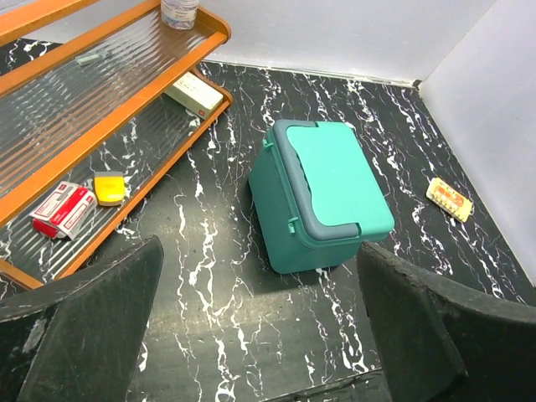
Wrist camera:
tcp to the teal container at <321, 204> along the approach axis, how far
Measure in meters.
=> 0.210
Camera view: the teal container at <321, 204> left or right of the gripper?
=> right
